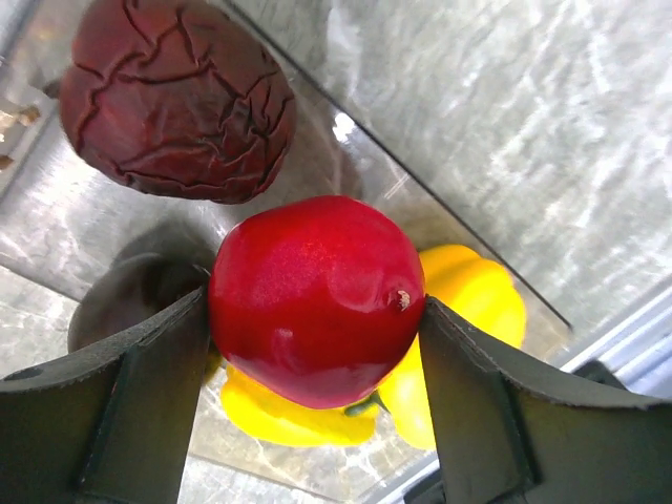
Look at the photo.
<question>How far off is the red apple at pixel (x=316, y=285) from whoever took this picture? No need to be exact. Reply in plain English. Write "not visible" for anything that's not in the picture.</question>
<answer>Roughly 12 centimeters from the viewpoint.</answer>
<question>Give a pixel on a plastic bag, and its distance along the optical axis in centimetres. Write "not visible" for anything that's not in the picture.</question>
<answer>not visible</answer>
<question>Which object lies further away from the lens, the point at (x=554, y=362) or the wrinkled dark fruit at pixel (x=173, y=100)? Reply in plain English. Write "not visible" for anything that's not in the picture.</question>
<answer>It would be the point at (x=554, y=362).</answer>
